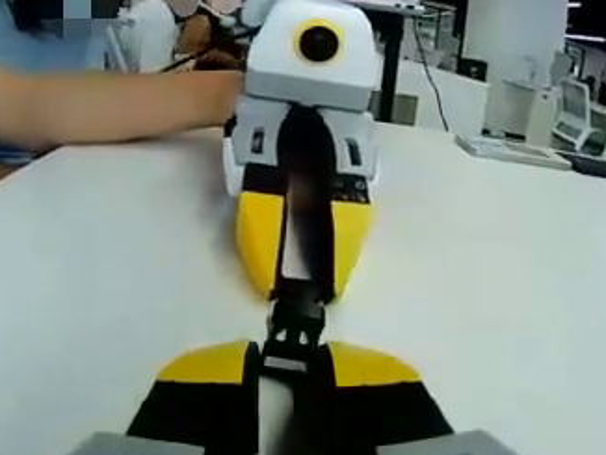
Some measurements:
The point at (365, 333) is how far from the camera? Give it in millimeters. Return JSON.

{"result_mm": 152}

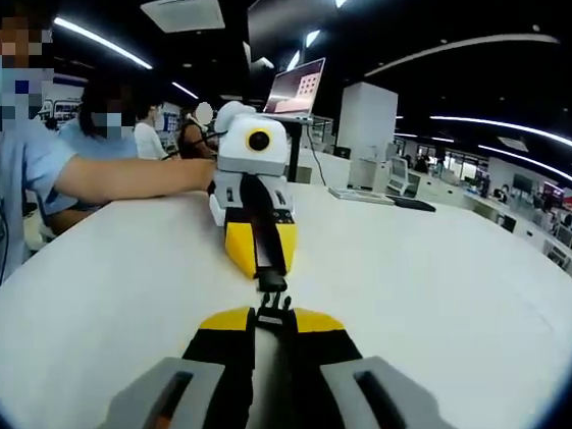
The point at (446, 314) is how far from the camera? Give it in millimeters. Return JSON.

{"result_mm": 132}

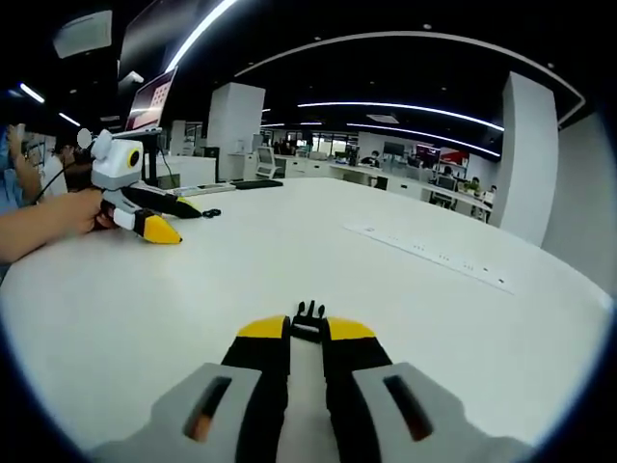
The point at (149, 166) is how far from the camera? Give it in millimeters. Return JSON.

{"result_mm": 625}

